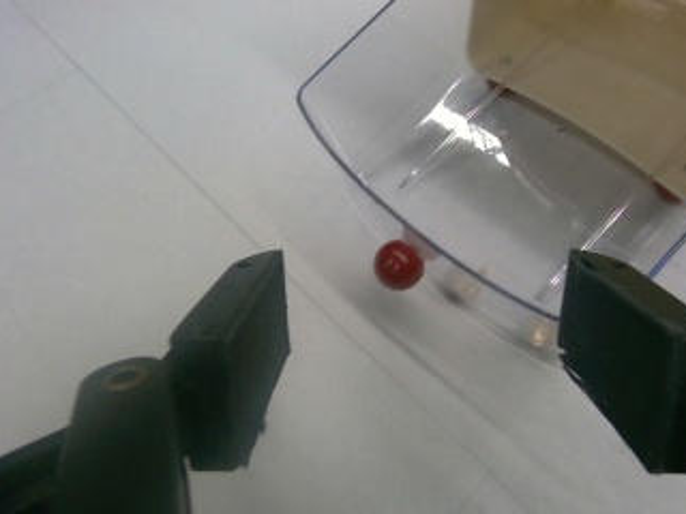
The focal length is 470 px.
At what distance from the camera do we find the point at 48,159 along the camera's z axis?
0.813 feet

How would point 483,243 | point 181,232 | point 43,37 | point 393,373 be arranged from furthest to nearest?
1. point 43,37
2. point 181,232
3. point 483,243
4. point 393,373

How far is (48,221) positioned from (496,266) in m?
0.204

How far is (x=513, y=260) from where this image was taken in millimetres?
183

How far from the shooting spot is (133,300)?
0.654 feet

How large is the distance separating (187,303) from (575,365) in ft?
0.498

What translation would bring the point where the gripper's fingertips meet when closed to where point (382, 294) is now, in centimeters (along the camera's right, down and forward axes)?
(-0.3, 0.8, 7.3)

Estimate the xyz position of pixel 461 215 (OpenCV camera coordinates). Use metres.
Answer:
(0.051, -0.018, 0.197)

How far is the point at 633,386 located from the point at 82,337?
194mm

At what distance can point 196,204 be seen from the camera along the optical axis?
220 mm

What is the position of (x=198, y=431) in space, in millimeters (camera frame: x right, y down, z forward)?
(-21, 26, 71)

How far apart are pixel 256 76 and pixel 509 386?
8.06 inches

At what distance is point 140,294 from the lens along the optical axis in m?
0.200

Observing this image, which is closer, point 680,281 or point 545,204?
point 680,281

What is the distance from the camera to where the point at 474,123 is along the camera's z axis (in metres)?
0.221

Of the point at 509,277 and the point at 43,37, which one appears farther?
the point at 43,37

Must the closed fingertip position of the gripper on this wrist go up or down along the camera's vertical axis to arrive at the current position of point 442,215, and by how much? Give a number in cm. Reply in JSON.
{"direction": "up", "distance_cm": 2.4}

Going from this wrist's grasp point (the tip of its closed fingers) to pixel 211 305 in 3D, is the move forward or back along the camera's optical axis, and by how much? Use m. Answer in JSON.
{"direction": "back", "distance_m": 0.033}

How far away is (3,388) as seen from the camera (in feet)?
0.619

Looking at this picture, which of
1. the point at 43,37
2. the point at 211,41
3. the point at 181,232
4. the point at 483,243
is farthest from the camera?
the point at 43,37

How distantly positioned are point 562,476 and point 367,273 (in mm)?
99

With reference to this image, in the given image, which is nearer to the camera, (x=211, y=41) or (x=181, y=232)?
(x=181, y=232)

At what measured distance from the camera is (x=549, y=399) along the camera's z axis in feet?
0.510

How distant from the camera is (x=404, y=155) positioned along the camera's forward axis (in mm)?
217

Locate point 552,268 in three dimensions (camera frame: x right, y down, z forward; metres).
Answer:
(0.083, 0.005, 0.179)

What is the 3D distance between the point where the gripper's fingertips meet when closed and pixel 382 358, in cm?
6.8

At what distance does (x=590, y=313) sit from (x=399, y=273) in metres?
0.074
